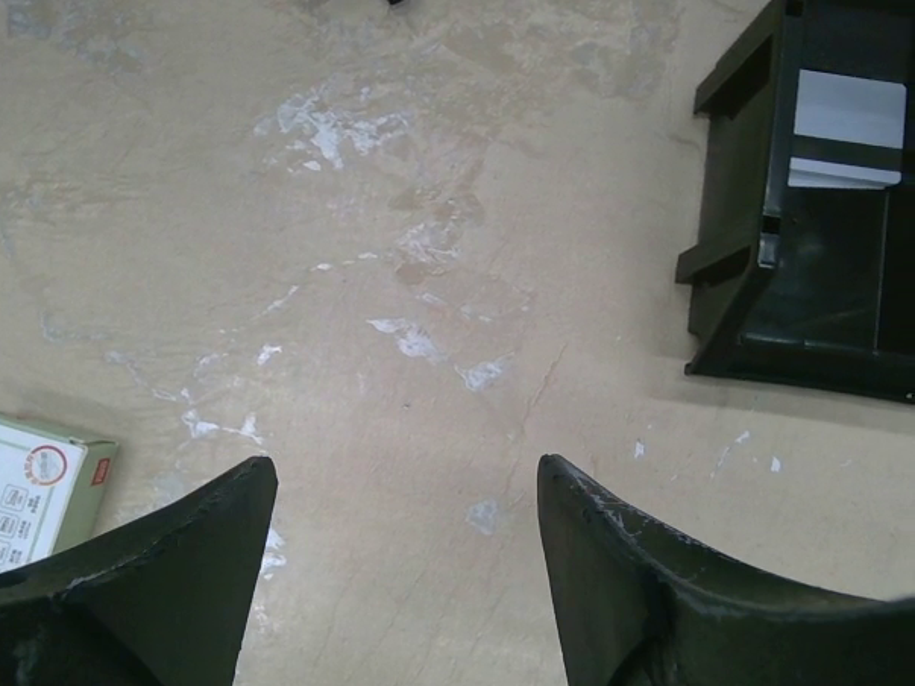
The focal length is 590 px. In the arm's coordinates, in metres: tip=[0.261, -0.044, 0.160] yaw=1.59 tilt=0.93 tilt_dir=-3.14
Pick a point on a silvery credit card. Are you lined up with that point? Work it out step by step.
Silvery credit card: at (845, 128)
Where the gripper would land if it went straight down: (411, 449)
Gap right in the image ≈ 0.222 m
Gap up in the image ≈ 0.163 m
Image right, in the arm's axes = (cos(yaw), sin(yaw)) = (cos(1.59), sin(1.59)) = (-0.019, 1.000)
Image up, in the arm's axes = (-sin(yaw), cos(yaw)) = (-1.000, -0.019)
Move = gap right × image right + gap up × image up = 0.222 × (-0.019, 1.000) + 0.163 × (-1.000, -0.019) = (-0.167, 0.219) m
Target = tip + move = (0.261, -0.044) + (-0.167, 0.219) = (0.094, 0.175) m
Length of the move = √((-0.167)² + 0.219²) = 0.275 m
Lined up (within 0.02 m)? 0.275 ≥ 0.02, so no
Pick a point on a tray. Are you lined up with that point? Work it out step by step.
Tray: at (733, 289)
Where the gripper would land if it went straight down: (411, 449)
Gap right in the image ≈ 0.136 m
Gap up in the image ≈ 0.068 m
Image right, in the arm's axes = (cos(yaw), sin(yaw)) = (cos(1.59), sin(1.59)) = (-0.019, 1.000)
Image up, in the arm's axes = (-sin(yaw), cos(yaw)) = (-1.000, -0.019)
Move = gap right × image right + gap up × image up = 0.136 × (-0.019, 1.000) + 0.068 × (-1.000, -0.019) = (-0.071, 0.135) m
Target = tip + move = (0.261, -0.044) + (-0.071, 0.135) = (0.190, 0.091) m
Length of the move = √((-0.071)² + 0.135²) = 0.153 m
Lined up (within 0.02 m)? 0.153 ≥ 0.02, so no
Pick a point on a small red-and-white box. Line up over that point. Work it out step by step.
Small red-and-white box: at (12, 501)
Where the gripper would land if it went straight down: (411, 449)
Gap right in the image ≈ -0.172 m
Gap up in the image ≈ -0.021 m
Image right, in the arm's axes = (cos(yaw), sin(yaw)) = (cos(1.59), sin(1.59)) = (-0.019, 1.000)
Image up, in the arm's axes = (-sin(yaw), cos(yaw)) = (-1.000, -0.019)
Move = gap right × image right + gap up × image up = -0.172 × (-0.019, 1.000) + (-0.021) × (-1.000, -0.019) = (0.024, -0.172) m
Target = tip + move = (0.261, -0.044) + (0.024, -0.172) = (0.285, -0.216) m
Length of the move = √(0.024² + (-0.172)²) = 0.174 m
Lined up before the move (within 0.02 m)? 0.174 ≥ 0.02, so no
